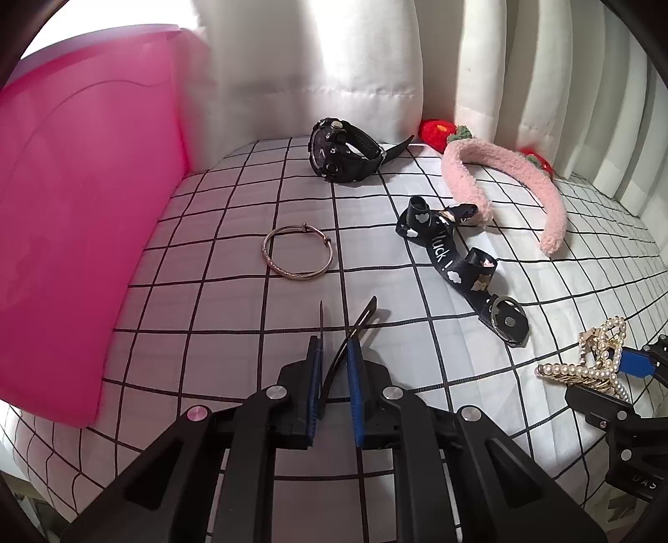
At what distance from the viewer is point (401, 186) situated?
0.704ft

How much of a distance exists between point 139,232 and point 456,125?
36.0 cm

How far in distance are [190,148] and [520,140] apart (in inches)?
16.00

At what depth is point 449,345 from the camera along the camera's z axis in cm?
12.6

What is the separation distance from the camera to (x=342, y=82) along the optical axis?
0.722 feet

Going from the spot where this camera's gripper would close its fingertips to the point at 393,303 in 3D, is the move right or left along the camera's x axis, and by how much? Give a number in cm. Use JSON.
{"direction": "right", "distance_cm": 3.5}

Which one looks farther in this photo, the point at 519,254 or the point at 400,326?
the point at 519,254

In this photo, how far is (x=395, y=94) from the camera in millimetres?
217

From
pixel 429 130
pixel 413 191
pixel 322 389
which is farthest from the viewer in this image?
pixel 429 130

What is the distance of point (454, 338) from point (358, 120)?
254 millimetres

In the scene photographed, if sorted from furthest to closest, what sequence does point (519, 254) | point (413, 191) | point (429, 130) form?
1. point (429, 130)
2. point (413, 191)
3. point (519, 254)

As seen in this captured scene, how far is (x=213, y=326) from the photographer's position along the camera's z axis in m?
0.14

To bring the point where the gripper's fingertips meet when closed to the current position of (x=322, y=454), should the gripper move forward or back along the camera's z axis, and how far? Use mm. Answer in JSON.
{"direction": "back", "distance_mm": 35}

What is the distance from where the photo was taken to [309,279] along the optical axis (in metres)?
0.15

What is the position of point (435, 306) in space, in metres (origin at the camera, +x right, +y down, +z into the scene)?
(0.059, 0.016, 0.141)

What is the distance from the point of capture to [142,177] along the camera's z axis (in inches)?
6.27

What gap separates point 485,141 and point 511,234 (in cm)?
13.7

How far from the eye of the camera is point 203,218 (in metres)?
0.20

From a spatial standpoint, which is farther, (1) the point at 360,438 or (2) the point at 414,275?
(2) the point at 414,275

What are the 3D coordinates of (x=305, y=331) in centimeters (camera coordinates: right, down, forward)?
(-1.5, 2.8, 13.4)

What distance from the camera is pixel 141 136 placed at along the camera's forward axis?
143 millimetres

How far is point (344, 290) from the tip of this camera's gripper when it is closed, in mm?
35

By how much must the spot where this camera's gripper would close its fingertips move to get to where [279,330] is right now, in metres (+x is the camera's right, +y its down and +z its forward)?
(-0.029, -0.007, 0.004)

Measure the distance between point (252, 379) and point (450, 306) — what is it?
11.8 cm

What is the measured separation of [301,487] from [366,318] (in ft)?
0.31

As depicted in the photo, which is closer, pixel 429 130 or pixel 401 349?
pixel 401 349

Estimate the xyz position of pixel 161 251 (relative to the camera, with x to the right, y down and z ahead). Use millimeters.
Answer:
(-142, -24, 176)
